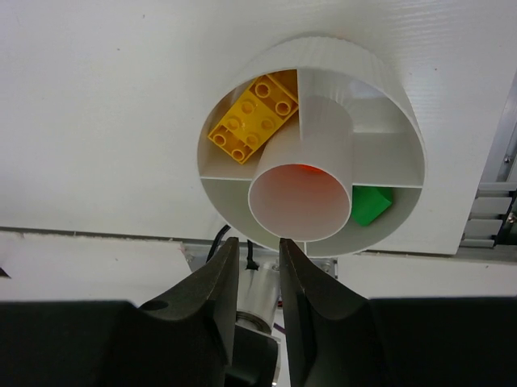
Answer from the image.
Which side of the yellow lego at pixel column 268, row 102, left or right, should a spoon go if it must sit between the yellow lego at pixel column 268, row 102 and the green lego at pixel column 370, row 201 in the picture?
Right.
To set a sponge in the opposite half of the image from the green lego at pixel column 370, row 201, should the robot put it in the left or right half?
Left.
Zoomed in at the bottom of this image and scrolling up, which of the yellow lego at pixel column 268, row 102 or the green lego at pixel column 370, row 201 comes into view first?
The green lego.
